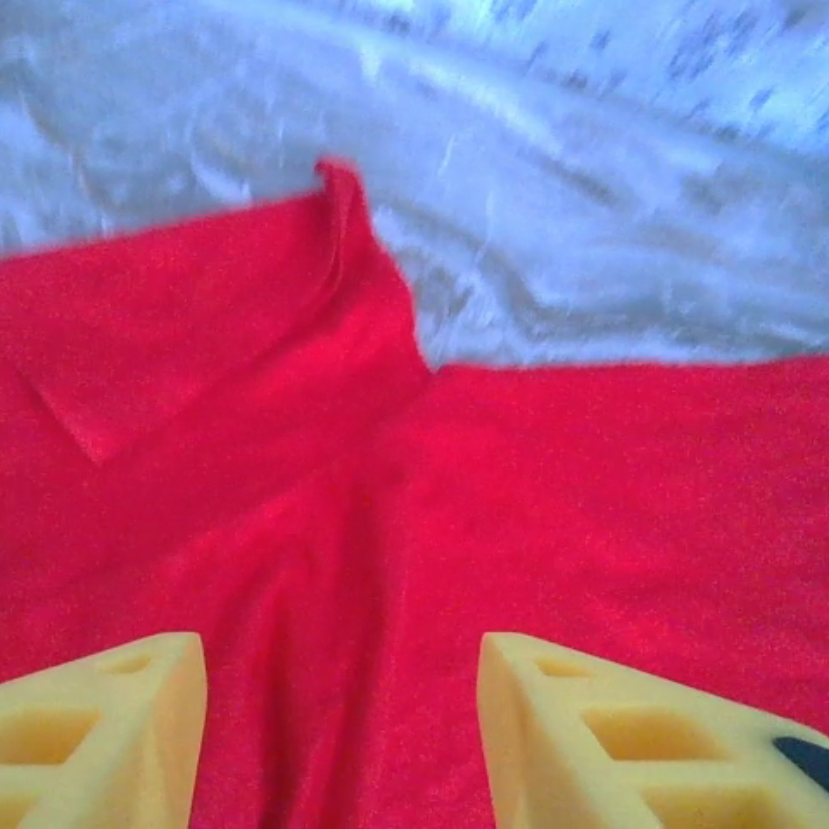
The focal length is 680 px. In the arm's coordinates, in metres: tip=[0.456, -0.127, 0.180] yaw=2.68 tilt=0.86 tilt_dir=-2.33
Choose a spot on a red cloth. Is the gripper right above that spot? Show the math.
Red cloth: pixel (197, 432)
Spot straight below the gripper: (197, 672)
Gap right in the picture ≈ -0.006 m
Gap up in the picture ≈ 0.084 m
Picture right, in the arm's axes = (cos(yaw), sin(yaw)) = (cos(2.68), sin(2.68)) = (-0.895, 0.445)
Picture up, in the arm's axes = (-sin(yaw), cos(yaw)) = (-0.445, -0.895)
Move = gap right × picture right + gap up × picture up = -0.006 × (-0.895, 0.445) + 0.084 × (-0.445, -0.895) = (-0.032, -0.078) m
Goal = tip + move = (0.456, -0.127) + (-0.032, -0.078) = (0.424, -0.205) m
Distance to move = √((-0.032)² + (-0.078)²) = 0.084 m
Lined up (within 0.02 m)? 0.084 ≥ 0.02, so no
